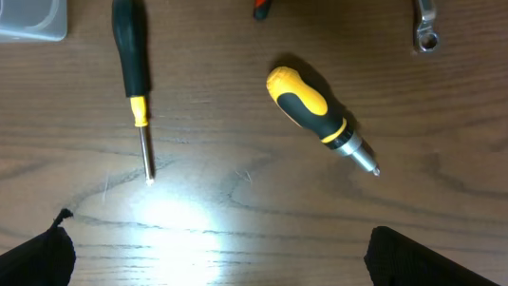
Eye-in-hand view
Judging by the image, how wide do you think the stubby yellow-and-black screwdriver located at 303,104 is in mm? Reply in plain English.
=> A grasp on the stubby yellow-and-black screwdriver located at 303,104 requires a jaw opening of about 25 mm.
